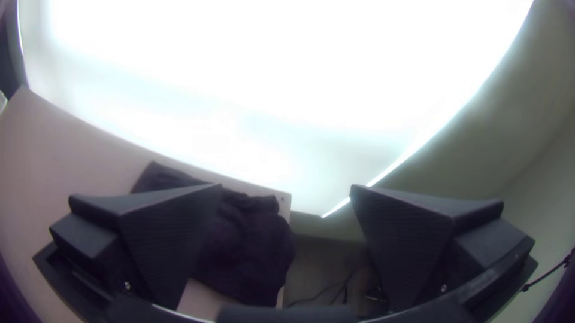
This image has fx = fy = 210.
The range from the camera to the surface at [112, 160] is 33.5 centimeters.
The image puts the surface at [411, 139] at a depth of 46.9 centimeters.
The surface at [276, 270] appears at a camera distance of 31.6 centimeters.
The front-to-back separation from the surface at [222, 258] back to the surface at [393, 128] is 14.5 centimeters.
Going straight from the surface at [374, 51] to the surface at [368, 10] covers 7.7 centimeters.
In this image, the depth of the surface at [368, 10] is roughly 26.6 centimeters.
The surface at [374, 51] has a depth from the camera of 31.7 centimeters.
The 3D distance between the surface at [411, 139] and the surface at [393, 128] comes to 8.0 centimeters.
